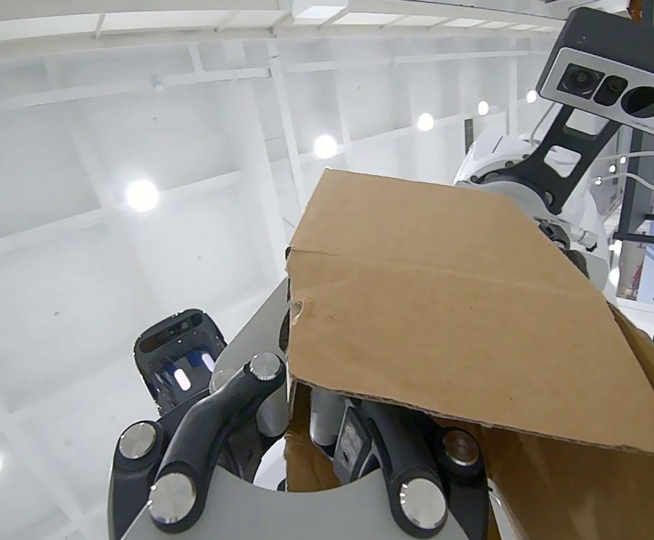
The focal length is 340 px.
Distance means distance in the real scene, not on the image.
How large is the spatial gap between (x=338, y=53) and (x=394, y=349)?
159.50 inches

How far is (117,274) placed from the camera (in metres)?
2.911

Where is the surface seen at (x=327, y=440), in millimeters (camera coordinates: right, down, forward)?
(-1, 50, 100)

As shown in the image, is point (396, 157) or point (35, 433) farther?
point (396, 157)

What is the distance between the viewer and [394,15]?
3272 mm

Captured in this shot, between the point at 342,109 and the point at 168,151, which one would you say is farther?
the point at 342,109

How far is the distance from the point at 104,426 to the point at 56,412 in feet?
1.421

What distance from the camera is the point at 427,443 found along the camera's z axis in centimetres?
7.3

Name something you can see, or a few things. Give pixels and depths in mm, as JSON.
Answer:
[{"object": "cardboard panel", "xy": [444, 314], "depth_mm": 78}]

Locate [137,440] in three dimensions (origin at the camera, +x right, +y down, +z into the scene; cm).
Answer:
(-4.2, 3.7, 7.2)

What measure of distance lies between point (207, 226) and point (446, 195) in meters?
3.262

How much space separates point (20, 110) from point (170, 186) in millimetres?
1136

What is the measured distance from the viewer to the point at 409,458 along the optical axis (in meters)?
0.065

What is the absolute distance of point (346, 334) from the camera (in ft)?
0.245

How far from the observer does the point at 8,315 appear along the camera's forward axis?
102.61 inches

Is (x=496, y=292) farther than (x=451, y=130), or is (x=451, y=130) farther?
(x=451, y=130)

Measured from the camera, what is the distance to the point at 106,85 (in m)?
2.474

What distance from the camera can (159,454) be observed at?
70 millimetres
